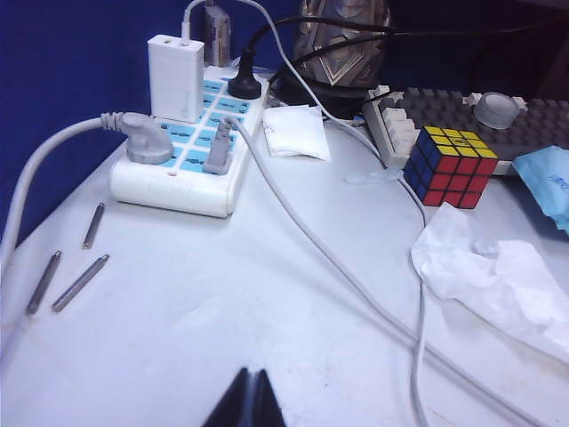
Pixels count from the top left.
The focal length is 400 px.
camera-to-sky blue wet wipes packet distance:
16.3 inches.
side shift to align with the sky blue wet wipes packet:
10.4 inches right.
